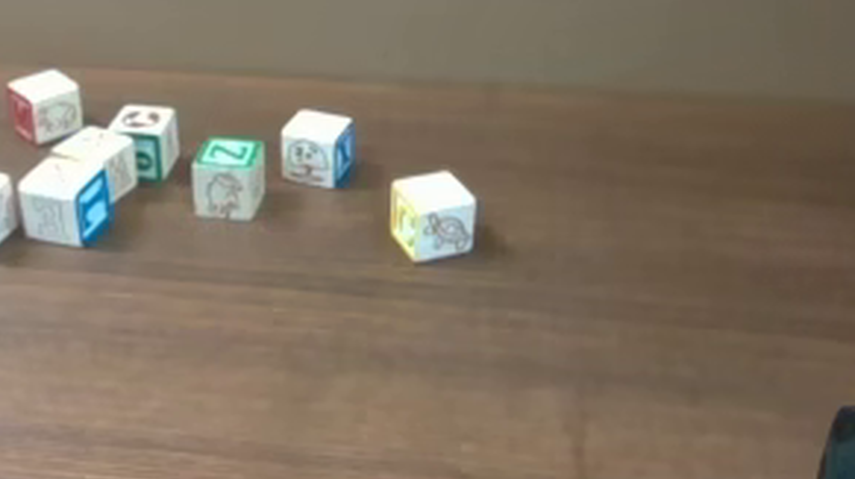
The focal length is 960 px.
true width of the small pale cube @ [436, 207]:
1.5 inches
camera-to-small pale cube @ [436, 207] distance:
17.4 inches
